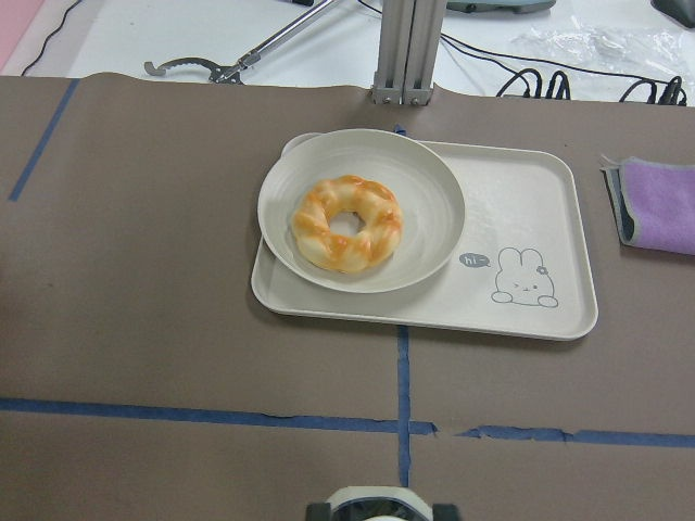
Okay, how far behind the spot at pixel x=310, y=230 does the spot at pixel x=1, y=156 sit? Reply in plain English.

Roughly 8.4 centimetres farther from the camera.

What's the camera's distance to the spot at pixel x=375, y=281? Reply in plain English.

It's 45.9 centimetres away.

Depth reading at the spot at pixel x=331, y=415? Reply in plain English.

Somewhere near 40.2 centimetres.

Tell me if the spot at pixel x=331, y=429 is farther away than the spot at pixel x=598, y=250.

nope

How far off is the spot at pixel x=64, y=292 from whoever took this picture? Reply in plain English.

About 45.6 centimetres from the camera.

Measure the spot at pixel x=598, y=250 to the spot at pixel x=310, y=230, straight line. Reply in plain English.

28.2 centimetres

